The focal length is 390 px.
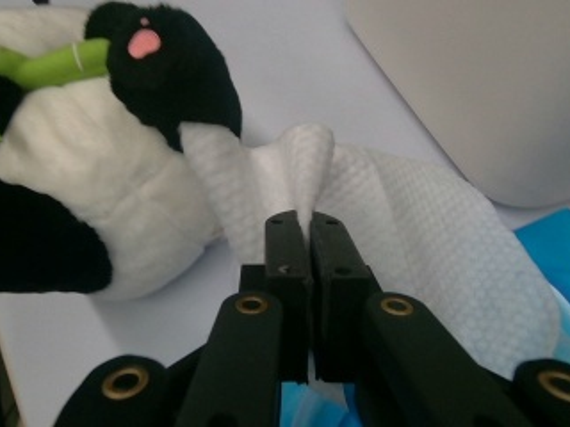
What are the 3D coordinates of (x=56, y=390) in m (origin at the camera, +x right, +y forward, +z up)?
(-0.127, 0.207, -0.099)

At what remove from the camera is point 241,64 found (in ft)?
1.104

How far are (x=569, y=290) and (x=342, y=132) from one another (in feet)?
0.559

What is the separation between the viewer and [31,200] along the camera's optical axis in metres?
0.146

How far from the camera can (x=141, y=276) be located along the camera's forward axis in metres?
0.190

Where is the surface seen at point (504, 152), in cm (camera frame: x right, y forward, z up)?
(10.6, 19.3, 3.0)

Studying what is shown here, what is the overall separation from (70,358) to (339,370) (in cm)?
19.9

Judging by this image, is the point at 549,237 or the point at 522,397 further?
the point at 549,237

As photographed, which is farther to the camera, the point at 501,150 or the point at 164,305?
the point at 164,305

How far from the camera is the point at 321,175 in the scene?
11.7 cm

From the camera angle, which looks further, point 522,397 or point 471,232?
point 471,232

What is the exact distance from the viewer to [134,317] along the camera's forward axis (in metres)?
0.223

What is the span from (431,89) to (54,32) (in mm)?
215

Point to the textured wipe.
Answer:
(421, 233)

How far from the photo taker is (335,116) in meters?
0.289

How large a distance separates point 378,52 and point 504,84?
0.134m

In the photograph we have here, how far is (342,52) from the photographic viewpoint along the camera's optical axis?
0.326m

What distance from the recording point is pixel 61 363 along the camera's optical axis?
0.703 feet
